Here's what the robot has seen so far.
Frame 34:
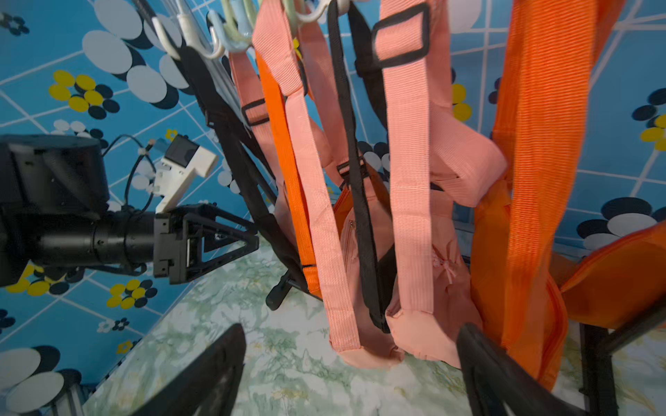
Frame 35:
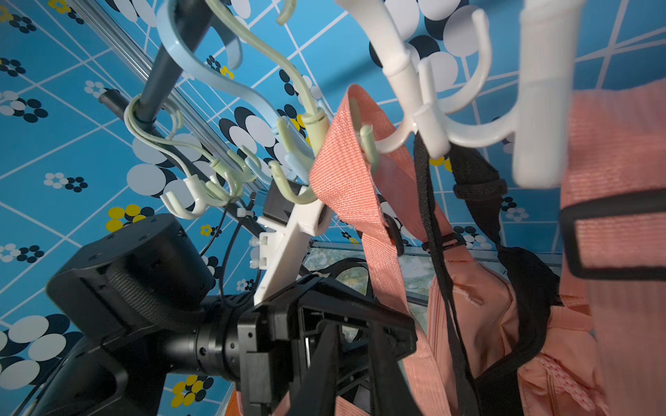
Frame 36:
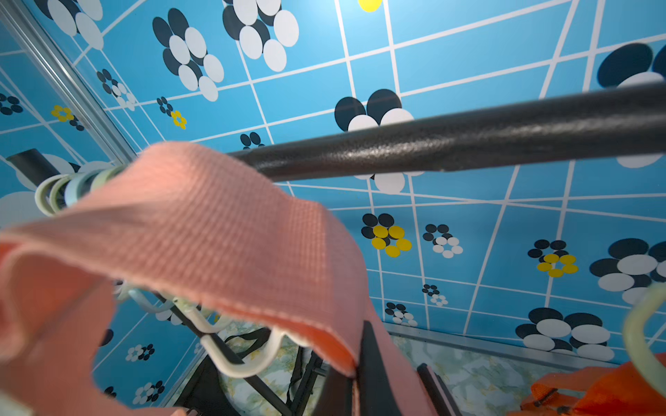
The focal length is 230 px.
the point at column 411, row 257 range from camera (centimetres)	49.9
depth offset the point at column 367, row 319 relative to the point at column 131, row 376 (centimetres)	-51.7
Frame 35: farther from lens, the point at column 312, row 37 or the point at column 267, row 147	point at column 267, row 147
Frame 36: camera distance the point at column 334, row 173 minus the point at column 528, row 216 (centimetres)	-28.2
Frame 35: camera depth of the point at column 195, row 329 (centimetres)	17.8
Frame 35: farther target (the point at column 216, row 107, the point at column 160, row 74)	point at column 216, row 107
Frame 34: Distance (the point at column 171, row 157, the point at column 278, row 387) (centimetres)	40.3
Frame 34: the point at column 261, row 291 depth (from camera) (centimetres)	58.1
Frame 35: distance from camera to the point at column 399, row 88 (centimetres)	10.5
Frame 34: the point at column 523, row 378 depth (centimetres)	6.6
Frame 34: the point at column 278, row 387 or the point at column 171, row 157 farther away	point at column 278, row 387
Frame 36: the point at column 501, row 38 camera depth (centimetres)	26.6
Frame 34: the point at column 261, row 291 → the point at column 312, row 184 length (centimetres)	42.6
